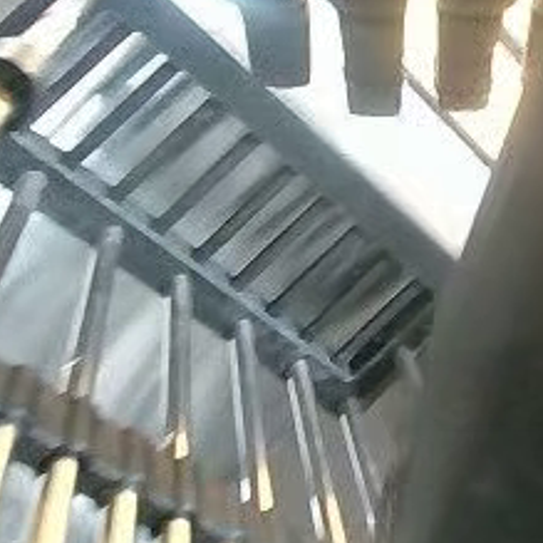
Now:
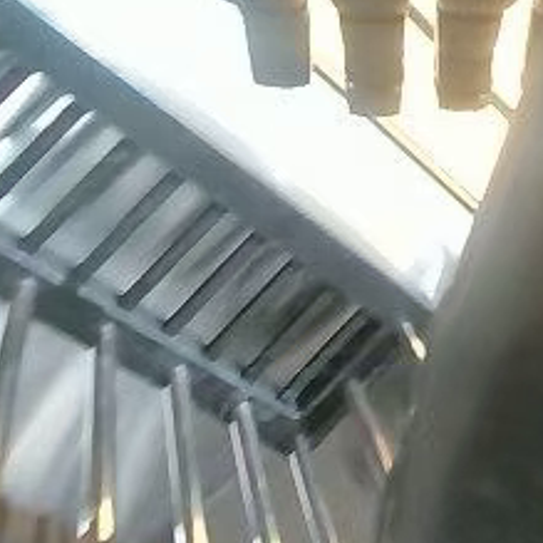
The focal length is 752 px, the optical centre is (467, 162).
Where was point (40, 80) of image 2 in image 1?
[138, 40]
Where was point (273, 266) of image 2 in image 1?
[336, 231]
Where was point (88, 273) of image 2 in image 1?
[168, 225]
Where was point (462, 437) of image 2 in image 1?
on the gripper
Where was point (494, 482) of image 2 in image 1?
on the gripper
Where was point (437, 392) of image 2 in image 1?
on the gripper
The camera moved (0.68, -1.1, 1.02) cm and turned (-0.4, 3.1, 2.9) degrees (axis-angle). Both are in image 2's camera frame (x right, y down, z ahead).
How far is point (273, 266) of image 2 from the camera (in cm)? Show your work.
In image 1: (336, 231)
Lens distortion: small
Without the rotation = (336, 231) rotated by (0.4, -3.1, -2.9) degrees = (297, 234)
Parallax in y = 234 − 266 = -32 px
Pixels from centre = 234 − 162 = 72 px
Depth = (focal length × move down − pixels from centre × move ahead) ÷ parallax = (752 × (-1.1) − 72 × 1.02) ÷ (-32) = (-827.2 − 73.44) ÷ (-32) = -900.64 ÷ (-32) = 28.1 cm
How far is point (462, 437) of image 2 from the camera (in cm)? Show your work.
In image 1: it moves with the camera, so can't triangulate
Depth ≈ 7.3 cm
